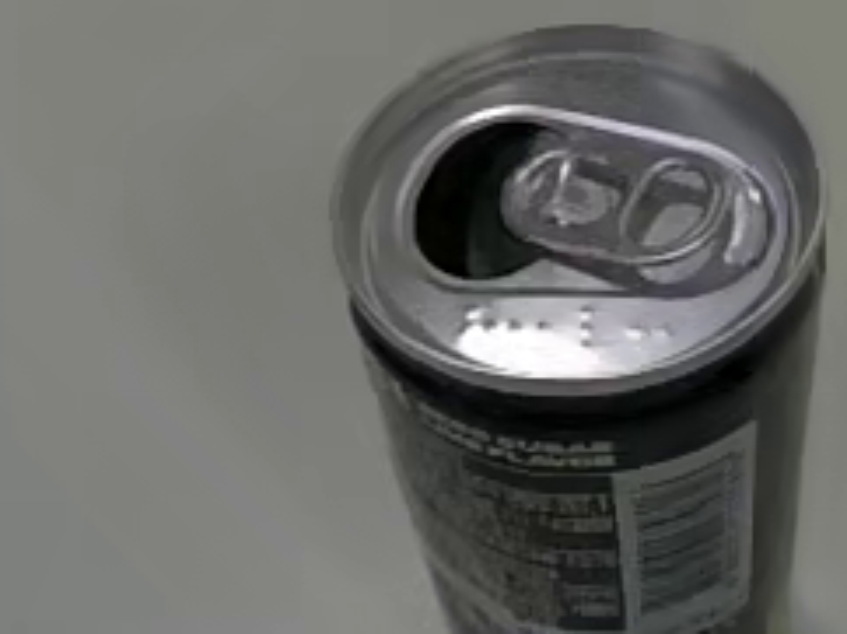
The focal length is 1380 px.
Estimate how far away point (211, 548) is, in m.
0.234
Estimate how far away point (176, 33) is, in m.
0.335
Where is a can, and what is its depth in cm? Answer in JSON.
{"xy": [582, 397], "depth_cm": 13.0}
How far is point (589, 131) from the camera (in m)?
0.152
